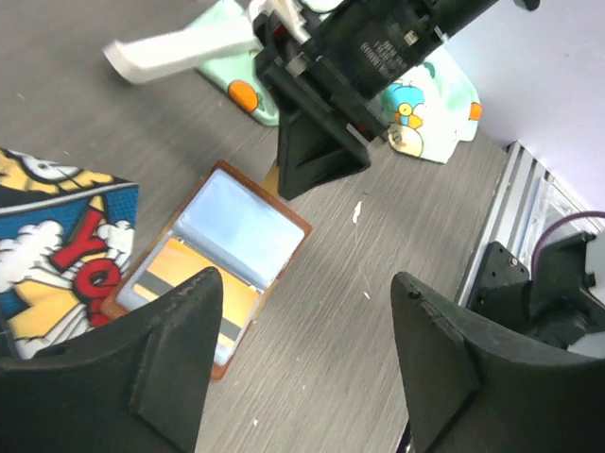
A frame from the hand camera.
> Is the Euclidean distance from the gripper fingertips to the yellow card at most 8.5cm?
Nope.
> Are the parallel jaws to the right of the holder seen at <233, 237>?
Yep.
